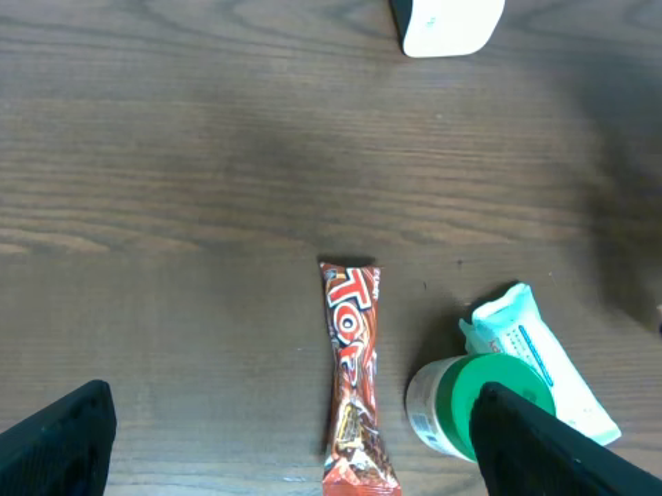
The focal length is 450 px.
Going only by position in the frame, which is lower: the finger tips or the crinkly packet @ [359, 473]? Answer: The crinkly packet @ [359, 473].
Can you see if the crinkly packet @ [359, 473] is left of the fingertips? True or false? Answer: false
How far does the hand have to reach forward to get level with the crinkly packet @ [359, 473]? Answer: About 12.6 cm.
